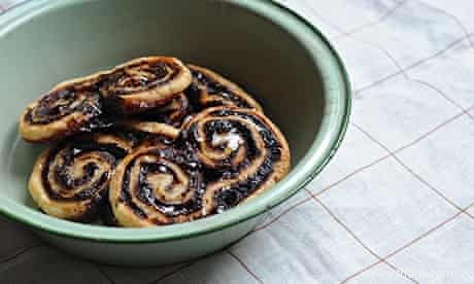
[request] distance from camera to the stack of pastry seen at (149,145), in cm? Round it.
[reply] 68
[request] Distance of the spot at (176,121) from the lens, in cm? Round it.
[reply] 72
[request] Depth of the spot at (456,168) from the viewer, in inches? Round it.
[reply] 29
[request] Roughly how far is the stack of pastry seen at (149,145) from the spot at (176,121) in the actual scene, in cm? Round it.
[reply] 4
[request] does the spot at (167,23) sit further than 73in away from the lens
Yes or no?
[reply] no
